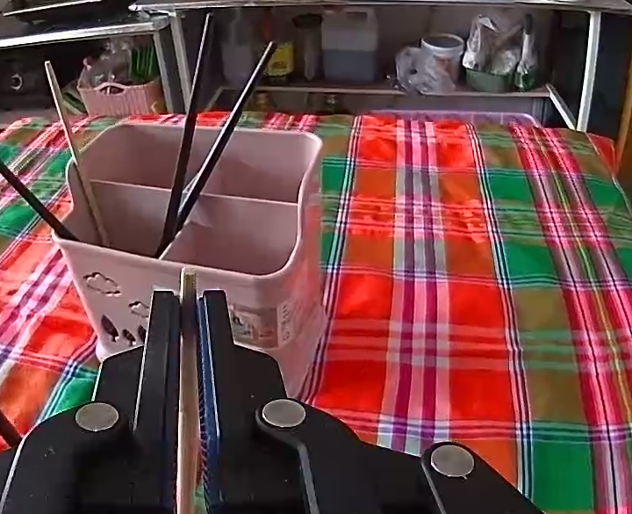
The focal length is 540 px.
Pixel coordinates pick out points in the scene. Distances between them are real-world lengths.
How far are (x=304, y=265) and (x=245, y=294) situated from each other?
0.044m

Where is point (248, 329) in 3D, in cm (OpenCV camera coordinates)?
(-3.5, 3.9, 29.0)

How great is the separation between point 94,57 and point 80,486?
1458mm

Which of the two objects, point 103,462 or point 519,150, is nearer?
point 103,462

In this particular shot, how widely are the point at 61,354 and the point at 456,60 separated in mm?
1371

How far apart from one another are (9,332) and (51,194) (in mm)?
206

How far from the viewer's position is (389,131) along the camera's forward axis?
1.982 ft

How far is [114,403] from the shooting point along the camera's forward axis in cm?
8.3

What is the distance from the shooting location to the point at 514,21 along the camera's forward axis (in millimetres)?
1312

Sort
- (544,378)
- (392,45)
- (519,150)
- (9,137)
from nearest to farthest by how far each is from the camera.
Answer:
(544,378) → (519,150) → (9,137) → (392,45)

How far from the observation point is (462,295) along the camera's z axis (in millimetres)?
398

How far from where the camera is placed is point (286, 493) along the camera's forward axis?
0.074 m

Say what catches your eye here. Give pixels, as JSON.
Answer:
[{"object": "pale wooden chopstick", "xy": [186, 462]}]

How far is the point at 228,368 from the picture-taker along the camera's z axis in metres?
0.095

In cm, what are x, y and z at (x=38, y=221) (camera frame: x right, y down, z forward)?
(-27.3, -3.0, 48.4)

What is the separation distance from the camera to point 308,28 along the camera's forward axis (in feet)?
4.709

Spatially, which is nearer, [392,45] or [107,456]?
[107,456]

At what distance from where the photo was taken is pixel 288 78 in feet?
4.993
